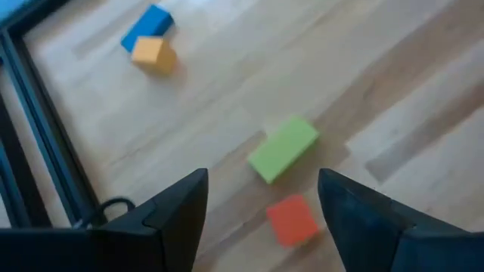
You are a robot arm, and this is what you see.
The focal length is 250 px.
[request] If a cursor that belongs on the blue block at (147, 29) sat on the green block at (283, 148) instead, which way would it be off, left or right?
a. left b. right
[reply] b. right
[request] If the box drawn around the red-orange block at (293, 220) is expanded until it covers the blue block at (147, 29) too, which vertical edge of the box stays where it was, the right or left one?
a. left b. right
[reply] b. right
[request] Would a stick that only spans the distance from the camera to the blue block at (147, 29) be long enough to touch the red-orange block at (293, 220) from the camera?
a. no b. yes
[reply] b. yes
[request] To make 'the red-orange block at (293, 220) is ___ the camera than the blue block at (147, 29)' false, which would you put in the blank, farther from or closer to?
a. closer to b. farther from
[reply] b. farther from
